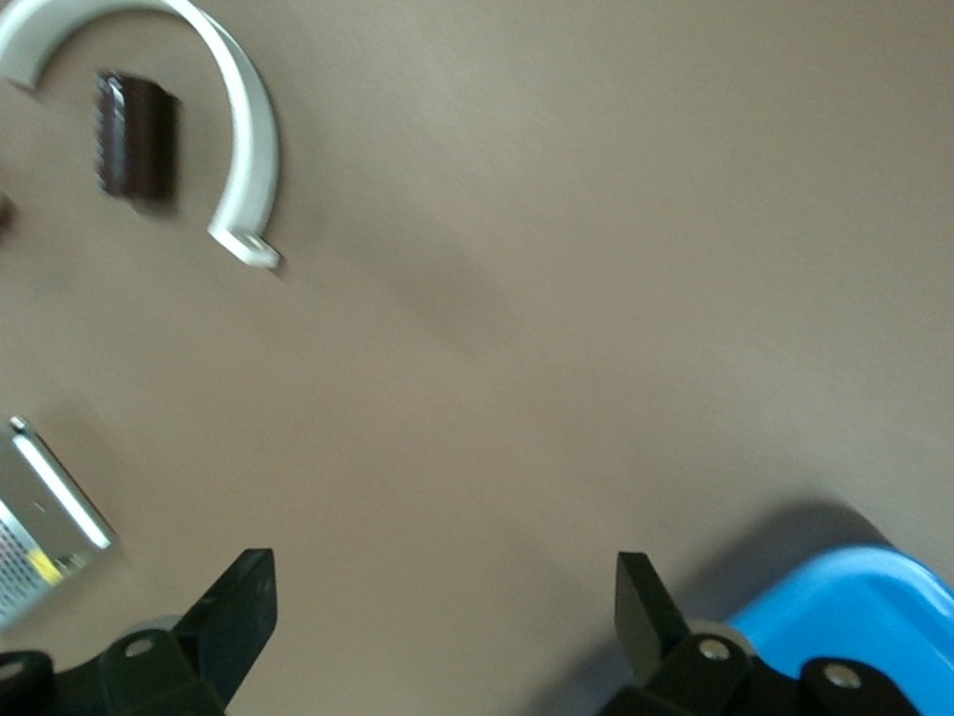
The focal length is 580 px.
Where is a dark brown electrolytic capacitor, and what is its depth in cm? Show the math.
Location: (134, 108)
Edge pixels: (133, 198), (136, 77)
Apparent size = sqrt((136 - 133)^2 + (198 - 77)^2) = 121 px
Actual size ≈ 6.1 cm
Distance = focal length * actual size / apparent size = 580 * 6.1 / 121 = 29.2 cm
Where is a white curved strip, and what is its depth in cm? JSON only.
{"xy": [35, 26], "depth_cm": 30.6}
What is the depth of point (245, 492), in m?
0.342
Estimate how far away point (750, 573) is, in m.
0.301
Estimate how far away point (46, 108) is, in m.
0.323
